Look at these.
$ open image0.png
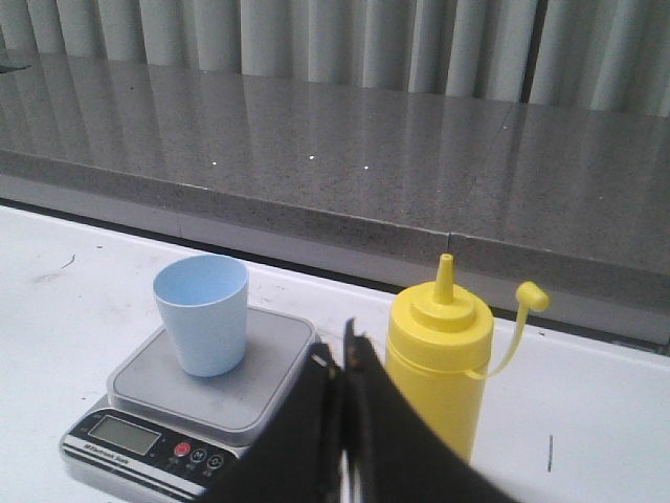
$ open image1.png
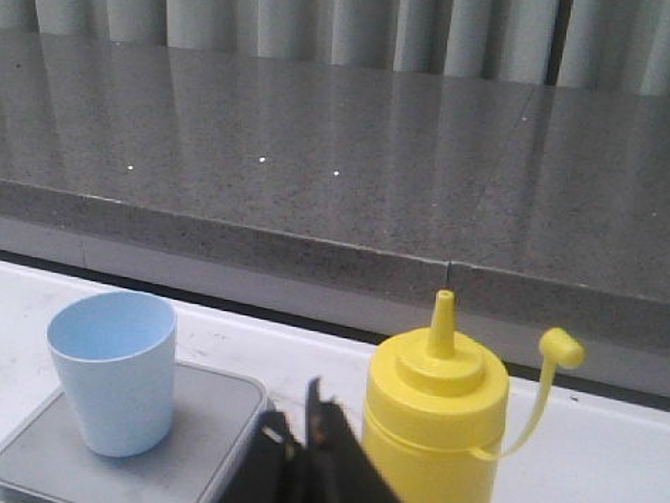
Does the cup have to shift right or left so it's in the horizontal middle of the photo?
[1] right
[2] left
1
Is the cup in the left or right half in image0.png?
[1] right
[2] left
2
